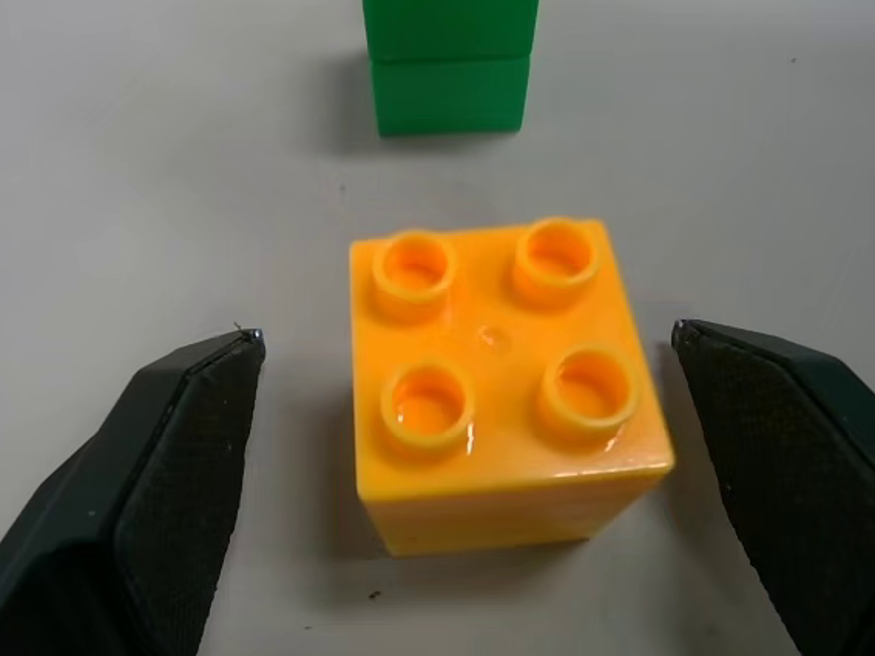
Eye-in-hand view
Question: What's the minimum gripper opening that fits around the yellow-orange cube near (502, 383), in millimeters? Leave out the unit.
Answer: 36

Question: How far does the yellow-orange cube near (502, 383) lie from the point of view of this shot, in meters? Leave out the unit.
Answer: 0.075

